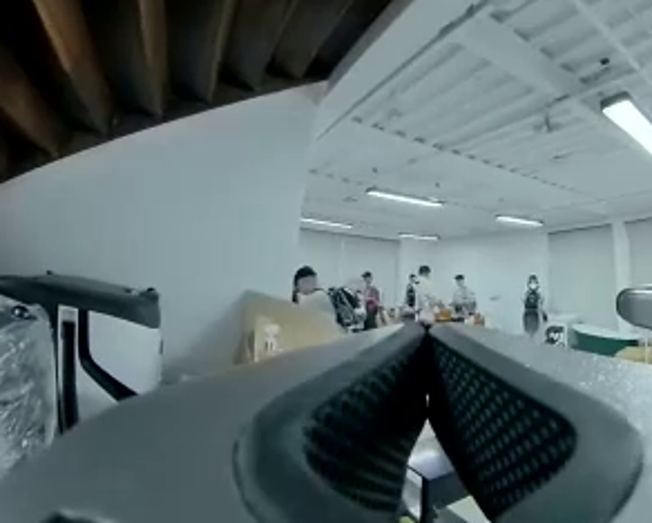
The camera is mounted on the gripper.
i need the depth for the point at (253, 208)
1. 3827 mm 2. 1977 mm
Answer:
2
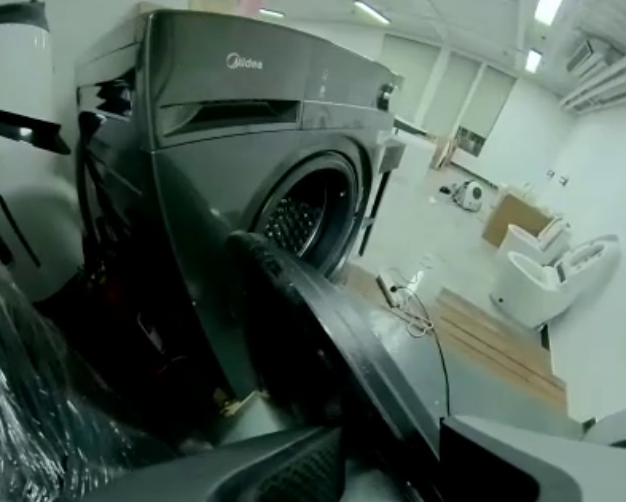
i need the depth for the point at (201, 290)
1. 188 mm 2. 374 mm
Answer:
2
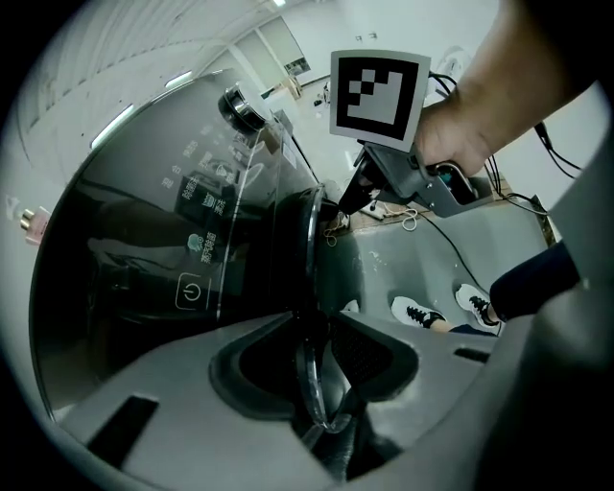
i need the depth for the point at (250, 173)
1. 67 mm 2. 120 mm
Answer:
2
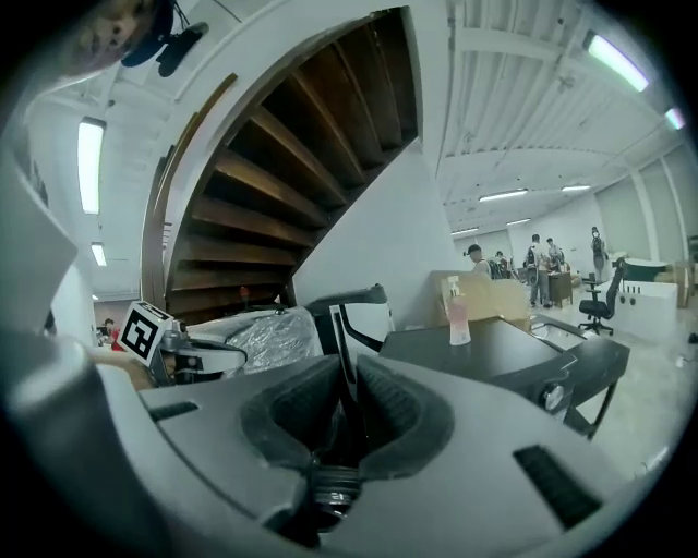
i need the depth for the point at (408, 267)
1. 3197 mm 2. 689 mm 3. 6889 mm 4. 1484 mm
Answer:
4
